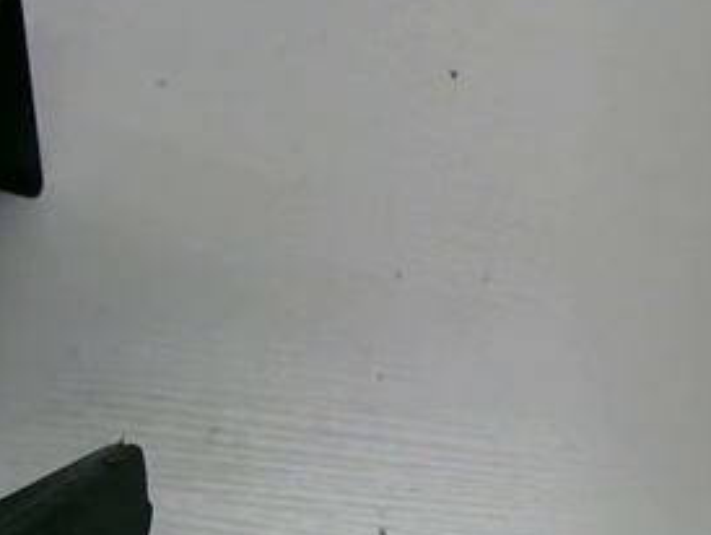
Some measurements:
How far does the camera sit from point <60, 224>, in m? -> Close to 0.400 metres.
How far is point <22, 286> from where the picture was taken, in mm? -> That's 388 millimetres.
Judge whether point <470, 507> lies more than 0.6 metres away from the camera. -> no
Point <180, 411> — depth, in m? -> The camera is 0.380 metres from point <180, 411>.
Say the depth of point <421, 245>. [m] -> Around 0.430 metres.
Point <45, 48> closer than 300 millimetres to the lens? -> no
